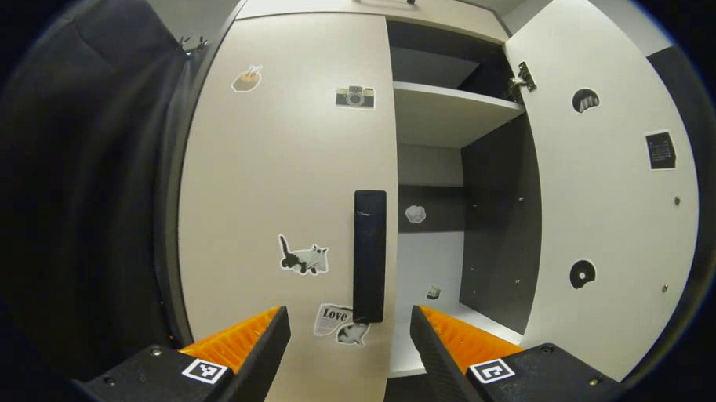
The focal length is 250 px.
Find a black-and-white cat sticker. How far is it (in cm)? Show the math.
Location: (303, 256)
Endpoints: (281, 252), (328, 264)
Size in the image = √((328 - 281)² + (264 - 252)²) = 49 px
Actual size ≈ 5.0 cm
Depth = focal length · actual size / size in the image = 250 · 5.0 / 49 = 25.5 cm
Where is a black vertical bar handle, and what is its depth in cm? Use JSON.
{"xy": [368, 255], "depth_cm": 22.7}
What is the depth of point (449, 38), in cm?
34.2
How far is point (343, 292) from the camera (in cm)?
25.0
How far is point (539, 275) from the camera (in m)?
0.278
